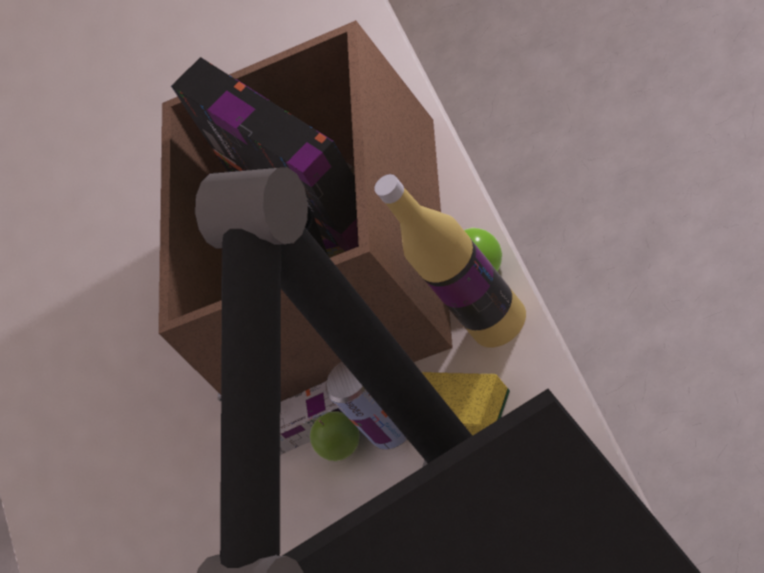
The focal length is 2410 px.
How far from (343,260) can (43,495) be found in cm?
62.8

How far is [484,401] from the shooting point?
9.606ft

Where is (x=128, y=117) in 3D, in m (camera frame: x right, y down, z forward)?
(-0.383, -0.255, 3.645)

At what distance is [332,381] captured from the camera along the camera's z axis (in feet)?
9.687

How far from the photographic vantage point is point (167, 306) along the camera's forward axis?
3.027m

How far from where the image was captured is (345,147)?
3327 millimetres

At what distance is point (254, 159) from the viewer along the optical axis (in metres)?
3.096

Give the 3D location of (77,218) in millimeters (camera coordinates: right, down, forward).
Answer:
(-450, -101, 3570)

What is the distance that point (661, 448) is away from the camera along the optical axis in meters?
3.585

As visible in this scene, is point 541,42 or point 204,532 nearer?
point 204,532

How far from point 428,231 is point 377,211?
12.5 cm

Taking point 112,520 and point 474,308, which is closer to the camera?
point 474,308

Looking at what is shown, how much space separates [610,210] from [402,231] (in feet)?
3.531

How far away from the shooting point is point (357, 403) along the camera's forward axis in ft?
9.616

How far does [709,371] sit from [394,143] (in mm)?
752

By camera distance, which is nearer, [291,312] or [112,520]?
[291,312]

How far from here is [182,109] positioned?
10.676ft
